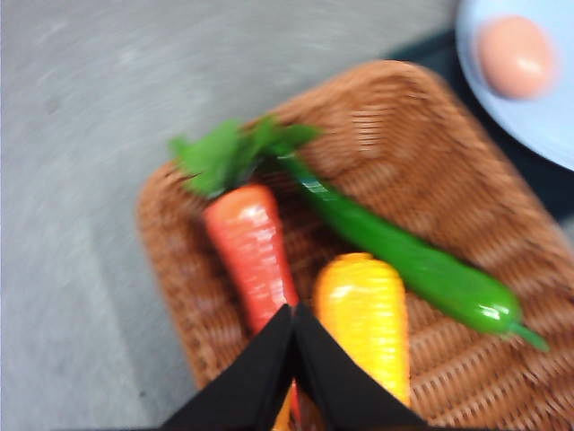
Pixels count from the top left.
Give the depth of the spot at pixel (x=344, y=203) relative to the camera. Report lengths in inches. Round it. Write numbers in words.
Ten inches
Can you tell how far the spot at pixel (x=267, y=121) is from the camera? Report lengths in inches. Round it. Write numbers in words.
Nine inches
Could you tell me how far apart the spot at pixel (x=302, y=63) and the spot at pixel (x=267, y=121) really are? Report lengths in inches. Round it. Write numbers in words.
Five inches
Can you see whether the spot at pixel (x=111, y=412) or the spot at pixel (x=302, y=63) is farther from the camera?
The spot at pixel (x=302, y=63)
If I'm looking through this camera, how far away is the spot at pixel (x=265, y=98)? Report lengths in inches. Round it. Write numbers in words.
Thirteen inches
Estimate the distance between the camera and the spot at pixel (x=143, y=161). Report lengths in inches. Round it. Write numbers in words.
Thirteen inches
